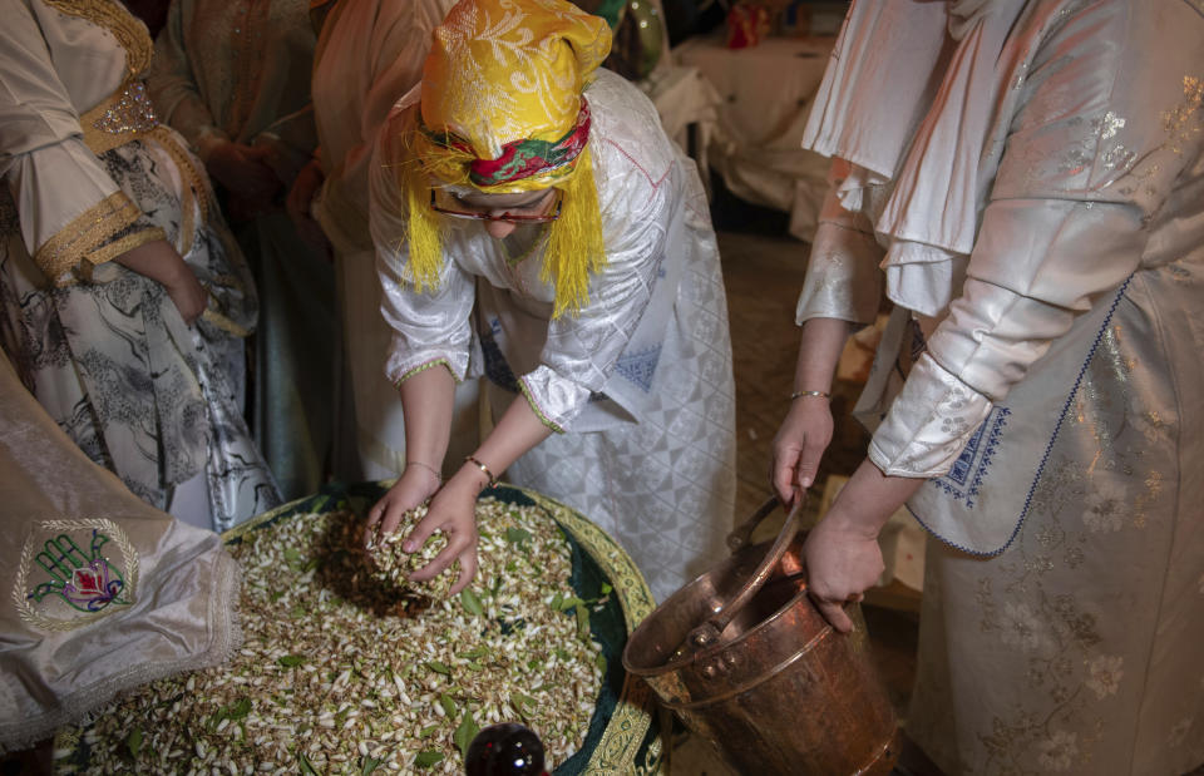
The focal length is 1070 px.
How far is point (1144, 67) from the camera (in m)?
0.917
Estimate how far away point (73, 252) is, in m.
1.317
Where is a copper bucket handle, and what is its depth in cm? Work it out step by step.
Pixel: (754, 579)
Opposite edges: (677, 658), (800, 490)
Apparent span = sqrt((800 - 677)^2 + (658 - 490)^2) = 208 px
Physical span ≈ 19.7 cm
Depth = focal length * physical span / apparent span = 1070 * 19.7 / 208 = 101.3 cm
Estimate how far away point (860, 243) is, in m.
1.263
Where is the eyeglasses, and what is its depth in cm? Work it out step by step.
Pixel: (503, 214)
Opposite edges: (430, 208), (559, 213)
Apparent span = sqrt((559 - 430)^2 + (213 - 208)^2) = 129 px
Physical span ≈ 13.1 cm
Depth = focal length * physical span / apparent span = 1070 * 13.1 / 129 = 108.7 cm
